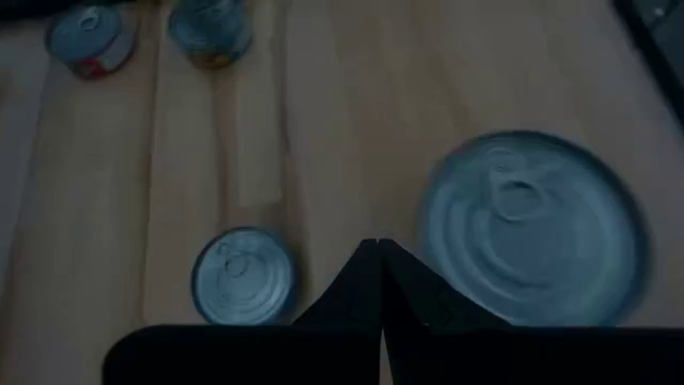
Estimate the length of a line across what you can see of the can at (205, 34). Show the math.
True span ≈ 9.0 cm
Opposite edges: (169, 34), (251, 34)
Span in the image = 251 − 169 = 82 px
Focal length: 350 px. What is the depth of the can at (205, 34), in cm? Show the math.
Depth = focal length × true span ÷ span in the image = 350 × 9.0 ÷ 82 = 38.4 cm
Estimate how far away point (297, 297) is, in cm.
30.4
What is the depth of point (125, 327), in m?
0.305
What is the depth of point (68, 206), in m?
0.350
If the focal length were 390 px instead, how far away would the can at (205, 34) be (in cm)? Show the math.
Depth = focal length × true span ÷ span in the image = 390 × 9.0 ÷ 82 = 42.8 cm
